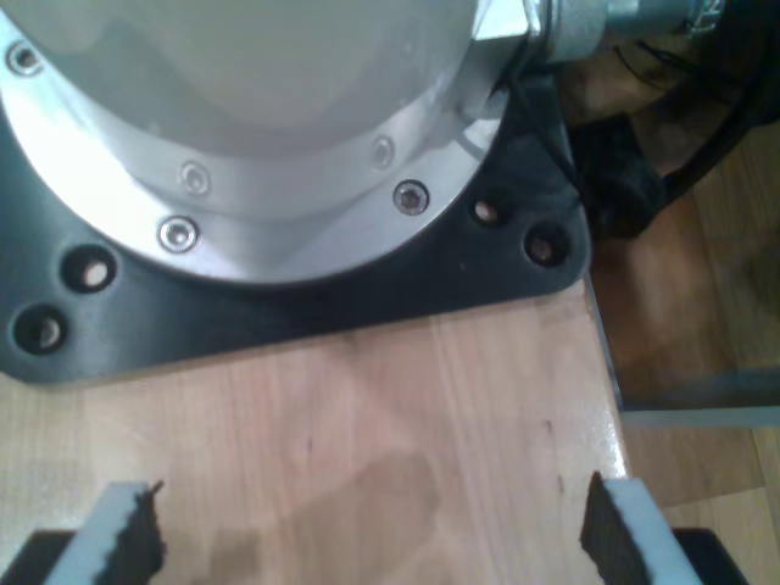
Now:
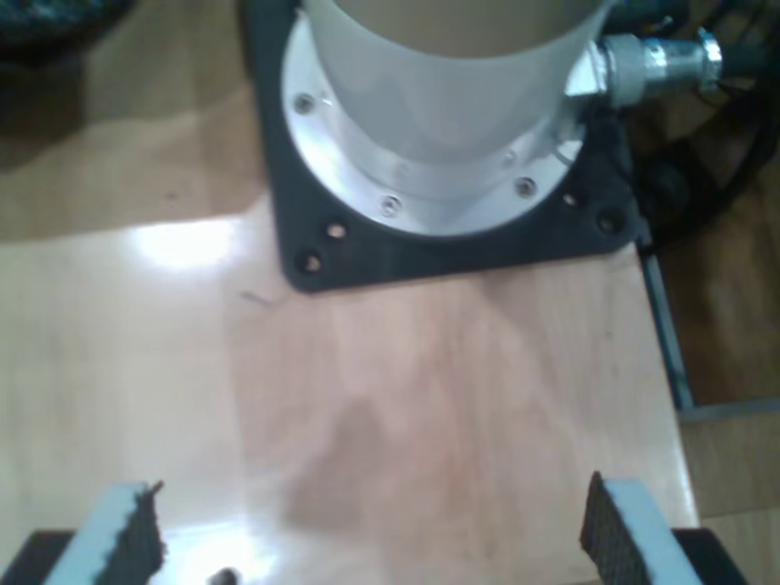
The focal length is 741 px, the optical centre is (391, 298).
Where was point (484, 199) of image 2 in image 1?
[344, 217]
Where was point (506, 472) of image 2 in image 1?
out of view
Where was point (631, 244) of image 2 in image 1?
[580, 280]
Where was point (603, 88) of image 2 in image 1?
[537, 27]
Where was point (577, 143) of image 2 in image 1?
[493, 122]
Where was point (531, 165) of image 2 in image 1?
[421, 159]
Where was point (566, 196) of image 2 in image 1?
[477, 208]
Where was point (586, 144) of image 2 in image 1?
[506, 123]
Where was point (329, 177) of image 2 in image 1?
[71, 182]
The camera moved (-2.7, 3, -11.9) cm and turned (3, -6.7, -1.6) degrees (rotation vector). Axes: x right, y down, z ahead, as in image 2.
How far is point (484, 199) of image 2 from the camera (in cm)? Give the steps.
Match in image 1: (344, 217)
Lens distortion: small
With the camera's turn undone = (344, 217) rotated by (-3, 6.7, 1.6) degrees = (433, 256)
Parallax in y = 256 - 199 = 57 px
Pixels from centre = 256 - 298 = -42 px
Depth = (focal length * move down - pixels from centre * move ahead) / parallax = (741 * 3 - (-42) * (-11.9)) / 57 = (2223 - 499.8) / 57 = 1723.2 / 57 = 30.2 cm
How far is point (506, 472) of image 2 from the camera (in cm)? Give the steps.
Match in image 1: out of view, so can't triangulate
Depth by eye ~ 29.2 cm
